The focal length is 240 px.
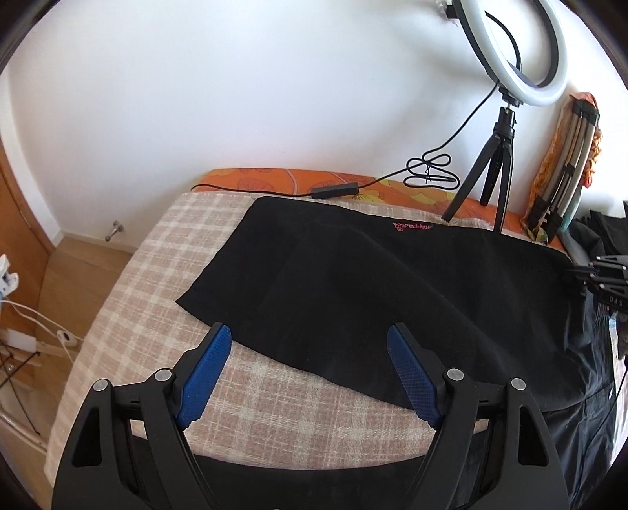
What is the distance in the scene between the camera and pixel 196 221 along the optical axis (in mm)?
313

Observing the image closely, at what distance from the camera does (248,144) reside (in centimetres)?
38.7

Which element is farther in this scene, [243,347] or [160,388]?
[243,347]

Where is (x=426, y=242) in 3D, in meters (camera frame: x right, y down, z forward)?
(0.140, -0.021, 0.265)

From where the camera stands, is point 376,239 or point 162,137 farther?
point 162,137

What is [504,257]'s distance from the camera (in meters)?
0.245

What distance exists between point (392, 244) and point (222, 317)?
193 millimetres

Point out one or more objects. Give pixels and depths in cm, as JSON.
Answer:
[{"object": "plaid blanket", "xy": [130, 314], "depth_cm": 21.3}, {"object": "black pants", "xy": [353, 283], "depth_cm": 22.1}]

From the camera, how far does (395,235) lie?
0.898 ft

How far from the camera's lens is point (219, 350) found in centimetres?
9.8

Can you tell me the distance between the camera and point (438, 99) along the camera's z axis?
26.3 centimetres

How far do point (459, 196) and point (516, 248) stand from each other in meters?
0.116

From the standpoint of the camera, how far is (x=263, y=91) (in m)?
0.308

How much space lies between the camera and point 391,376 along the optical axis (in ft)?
0.562

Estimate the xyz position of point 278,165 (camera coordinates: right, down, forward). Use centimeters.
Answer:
(-5.7, -17.2, 41.3)

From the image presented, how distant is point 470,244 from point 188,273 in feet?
1.127

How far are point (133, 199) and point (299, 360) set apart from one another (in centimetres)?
65.4

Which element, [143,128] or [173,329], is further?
[143,128]
